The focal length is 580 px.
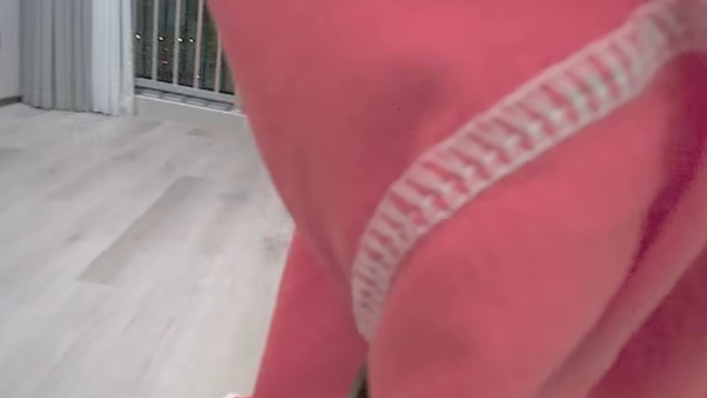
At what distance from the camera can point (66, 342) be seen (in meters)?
1.280

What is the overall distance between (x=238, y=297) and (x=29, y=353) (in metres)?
0.534

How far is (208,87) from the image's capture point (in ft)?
14.035

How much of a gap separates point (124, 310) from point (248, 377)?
409mm

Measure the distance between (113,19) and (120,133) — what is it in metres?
0.774

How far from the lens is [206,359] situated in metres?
1.288

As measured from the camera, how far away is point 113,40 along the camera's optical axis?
3.790 m

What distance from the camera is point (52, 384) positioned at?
1127 mm

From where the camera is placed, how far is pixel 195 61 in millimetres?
4216

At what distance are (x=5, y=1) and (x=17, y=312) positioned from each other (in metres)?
2.591

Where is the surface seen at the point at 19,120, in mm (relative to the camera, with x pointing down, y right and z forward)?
(-396, -1747, 3291)

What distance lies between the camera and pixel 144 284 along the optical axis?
161.2 centimetres

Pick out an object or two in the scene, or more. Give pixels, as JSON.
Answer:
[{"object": "red-and-white clothing", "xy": [546, 194]}]

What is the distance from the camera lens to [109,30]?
3751 millimetres

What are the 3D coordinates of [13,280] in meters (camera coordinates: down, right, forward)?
(0.210, -0.848, 1.524)
